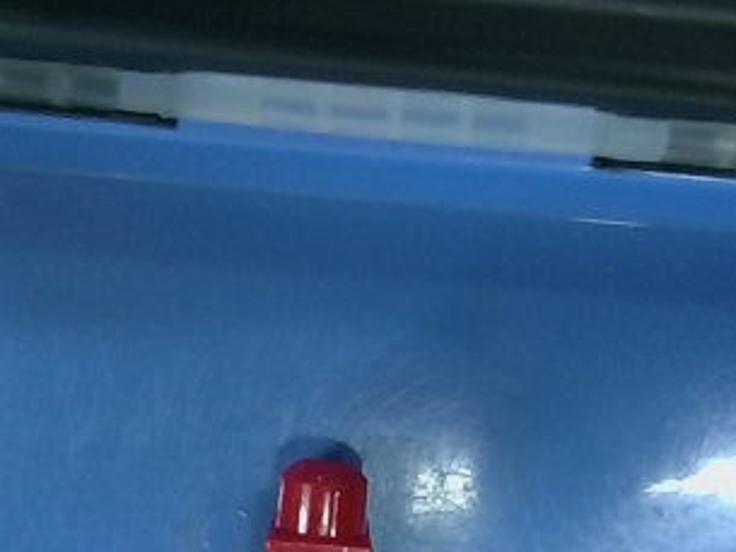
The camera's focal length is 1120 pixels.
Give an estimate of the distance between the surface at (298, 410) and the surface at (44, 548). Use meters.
Straight line: 0.091 m.
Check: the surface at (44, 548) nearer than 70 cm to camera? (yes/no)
yes
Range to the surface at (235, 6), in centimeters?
About 17.0 cm from the camera.
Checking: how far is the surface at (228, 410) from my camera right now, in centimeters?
That's 34.3 cm.
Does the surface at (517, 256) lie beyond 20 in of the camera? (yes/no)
no
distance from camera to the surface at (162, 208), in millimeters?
Depth: 340 mm.
